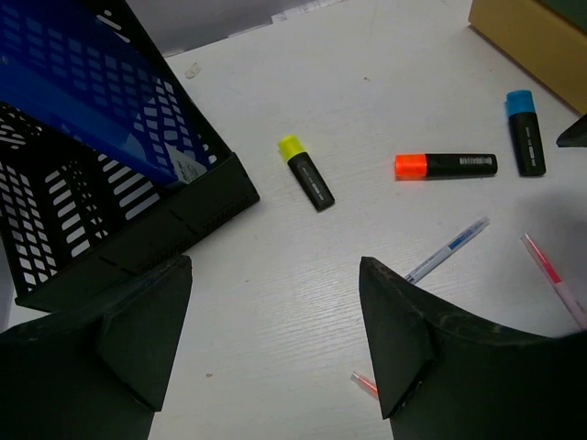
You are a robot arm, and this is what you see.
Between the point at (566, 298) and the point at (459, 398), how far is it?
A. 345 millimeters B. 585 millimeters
A
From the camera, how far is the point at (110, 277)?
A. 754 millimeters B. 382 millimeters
B
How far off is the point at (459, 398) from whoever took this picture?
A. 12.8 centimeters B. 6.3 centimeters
B
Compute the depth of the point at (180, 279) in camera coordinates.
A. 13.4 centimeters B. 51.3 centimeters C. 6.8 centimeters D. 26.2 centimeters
A
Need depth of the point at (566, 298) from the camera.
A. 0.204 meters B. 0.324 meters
B
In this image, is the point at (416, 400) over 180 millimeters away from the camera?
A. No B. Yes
A
